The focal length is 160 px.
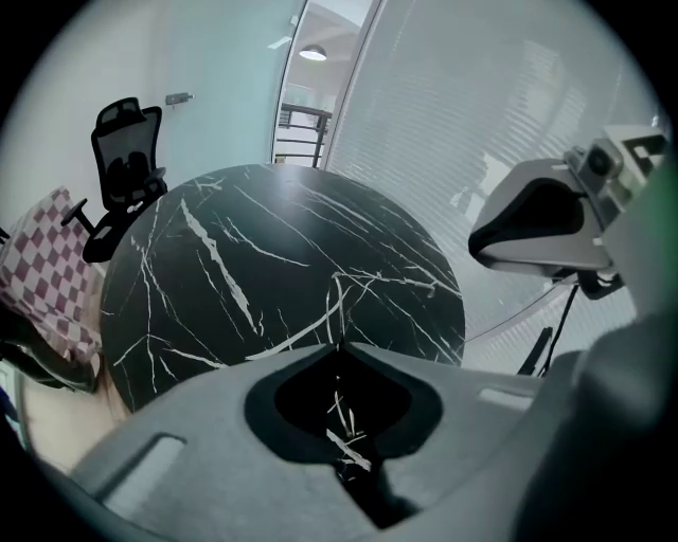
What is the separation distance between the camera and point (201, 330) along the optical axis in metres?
0.152

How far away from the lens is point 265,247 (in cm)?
26.2

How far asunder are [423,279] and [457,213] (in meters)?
0.333

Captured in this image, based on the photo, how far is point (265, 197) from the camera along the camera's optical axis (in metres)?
0.360

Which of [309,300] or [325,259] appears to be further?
[325,259]

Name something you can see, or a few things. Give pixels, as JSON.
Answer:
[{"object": "office chair", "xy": [123, 170]}]

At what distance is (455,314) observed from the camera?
282mm

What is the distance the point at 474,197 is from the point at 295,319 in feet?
1.995

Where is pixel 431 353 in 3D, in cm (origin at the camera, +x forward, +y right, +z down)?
(21.7, 15.4, 14.1)

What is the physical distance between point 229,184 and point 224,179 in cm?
4.8

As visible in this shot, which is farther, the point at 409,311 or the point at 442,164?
the point at 442,164

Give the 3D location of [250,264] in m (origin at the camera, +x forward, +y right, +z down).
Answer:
(0.233, -0.136, -0.003)

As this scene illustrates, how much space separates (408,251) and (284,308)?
316mm

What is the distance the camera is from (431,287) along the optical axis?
31.4 centimetres

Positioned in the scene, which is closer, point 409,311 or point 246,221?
point 409,311

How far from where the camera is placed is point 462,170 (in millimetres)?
389

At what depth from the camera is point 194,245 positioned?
22.0 cm

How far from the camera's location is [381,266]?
0.313 metres
